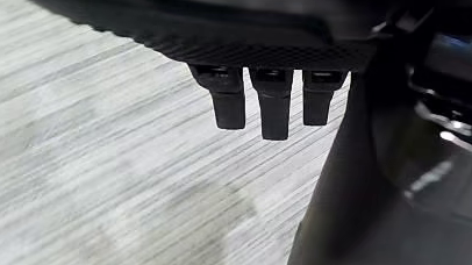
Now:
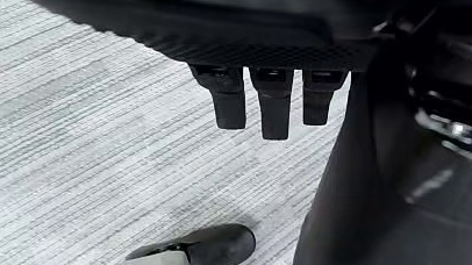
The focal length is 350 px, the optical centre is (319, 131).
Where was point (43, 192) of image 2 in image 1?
[17, 249]
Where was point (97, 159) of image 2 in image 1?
[78, 211]
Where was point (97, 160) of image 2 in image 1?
[78, 213]
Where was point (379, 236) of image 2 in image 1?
on the gripper
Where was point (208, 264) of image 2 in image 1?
out of view
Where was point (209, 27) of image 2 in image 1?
on the gripper
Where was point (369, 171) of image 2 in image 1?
on the gripper
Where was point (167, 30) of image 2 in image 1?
on the gripper
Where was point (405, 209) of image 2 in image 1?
on the gripper
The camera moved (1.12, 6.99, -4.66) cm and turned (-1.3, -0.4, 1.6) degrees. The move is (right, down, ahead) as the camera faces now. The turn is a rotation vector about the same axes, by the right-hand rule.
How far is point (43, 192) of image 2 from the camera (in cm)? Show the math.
Match in image 1: (17, 249)
Lens distortion: small
Corrected for the turn = (17, 249) rotated by (1.3, 0.4, -1.6) degrees = (27, 248)
Shift in y = 248 - 192 = 56 px
Pixels from centre = 248 - 131 = 117 px
Depth = (focal length * move down - pixels from centre * move ahead) / shift = (350 * 6.99 - 117 * (-4.66)) / 56 = (2446.5 - (-545.22)) / 56 = 2991.72 / 56 = 53.4 cm
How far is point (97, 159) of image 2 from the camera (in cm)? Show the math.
Match in image 1: (78, 211)
Lens distortion: small
Corrected for the turn = (78, 211) rotated by (1.3, 0.4, -1.6) degrees = (85, 209)
Shift in y = 209 - 159 = 50 px
Pixels from centre = 209 - 131 = 78 px
Depth = (focal length * move down - pixels from centre * move ahead) / shift = (350 * 6.99 - 78 * (-4.66)) / 50 = (2446.5 - (-363.48)) / 50 = 2809.98 / 50 = 56.2 cm
